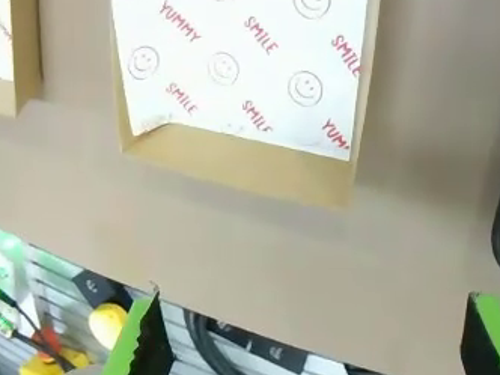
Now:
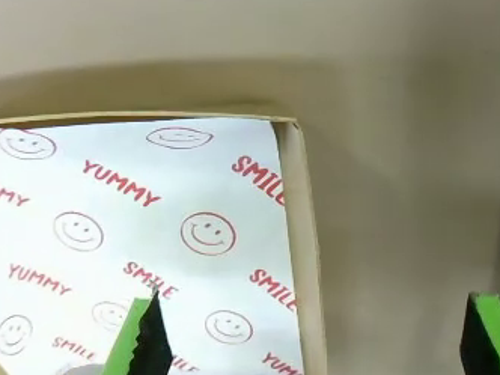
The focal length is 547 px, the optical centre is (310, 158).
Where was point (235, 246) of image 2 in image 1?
[328, 13]
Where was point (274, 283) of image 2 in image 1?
[348, 49]
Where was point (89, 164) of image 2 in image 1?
out of view
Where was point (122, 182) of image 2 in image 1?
out of view
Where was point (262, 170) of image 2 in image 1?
out of view
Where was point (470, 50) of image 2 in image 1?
out of view
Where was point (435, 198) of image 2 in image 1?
out of view
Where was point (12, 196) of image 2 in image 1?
out of view
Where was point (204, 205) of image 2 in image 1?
out of view
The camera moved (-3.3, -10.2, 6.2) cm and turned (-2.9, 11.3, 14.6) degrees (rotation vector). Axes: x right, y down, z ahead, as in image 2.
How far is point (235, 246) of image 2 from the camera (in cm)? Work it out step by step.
In image 1: (328, 13)
Lens distortion: small
Without the rotation = (328, 13) rotated by (2.9, -11.3, -14.6) degrees = (177, -6)
Shift in y = -6 − 246 = -252 px
Pixels from centre = -6 − 158 = -164 px
Depth = (focal length × move down − pixels from centre × move ahead) ÷ shift = (547 × (-10.2) − (-164) × 6.2) ÷ (-252) = (-5579.4 − (-1016.8)) ÷ (-252) = -4562.6 ÷ (-252) = 18.1 cm
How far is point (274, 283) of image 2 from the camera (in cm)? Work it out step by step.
In image 1: (348, 49)
Lens distortion: small
Without the rotation = (348, 49) rotated by (2.9, -11.3, -14.6) degrees = (208, 26)
Shift in y = 26 − 283 = -257 px
Pixels from centre = 26 − 158 = -132 px
Depth = (focal length × move down − pixels from centre × move ahead) ÷ shift = (547 × (-10.2) − (-132) × 6.2) ÷ (-257) = (-5579.4 − (-818.4)) ÷ (-257) = -4761 ÷ (-257) = 18.5 cm
